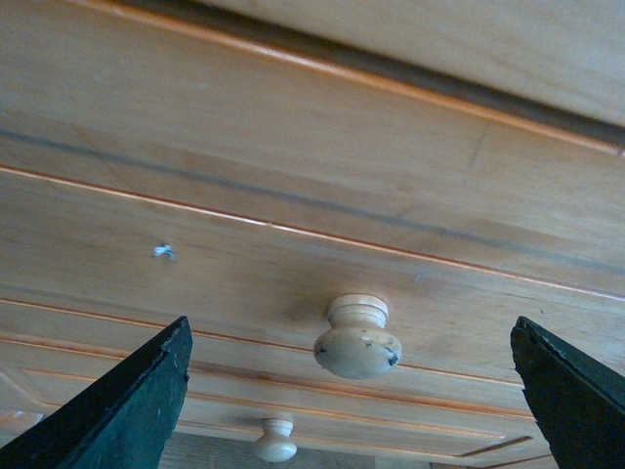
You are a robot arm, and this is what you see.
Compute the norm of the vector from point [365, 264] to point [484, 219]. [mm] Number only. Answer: 31
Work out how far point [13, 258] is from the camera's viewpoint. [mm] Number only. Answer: 110
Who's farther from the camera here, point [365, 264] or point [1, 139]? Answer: point [365, 264]
